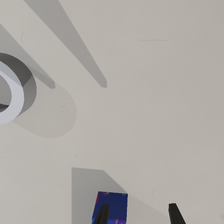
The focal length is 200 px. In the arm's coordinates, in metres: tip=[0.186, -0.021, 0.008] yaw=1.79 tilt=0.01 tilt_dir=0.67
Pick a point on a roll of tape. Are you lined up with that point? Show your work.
Roll of tape: pixel (17, 84)
Where the gripper would land: (137, 149)
Error right in the image ≈ -0.080 m
Error up in the image ≈ 0.063 m
Image right, in the arm's axes = (cos(yaw), sin(yaw)) = (cos(1.79), sin(1.79)) = (-0.217, 0.976)
Image up, in the arm's axes = (-sin(yaw), cos(yaw)) = (-0.976, -0.217)
Move = error right × image right + error up × image up = -0.080 × (-0.217, 0.976) + 0.063 × (-0.976, -0.217) = (-0.044, -0.092) m
Target = tip + move = (0.186, -0.021) + (-0.044, -0.092) = (0.142, -0.113) m
Distance to move = √((-0.044)² + (-0.092)²) = 0.102 m
Lined up (within 0.02 m)? 0.102 ≥ 0.02, so no
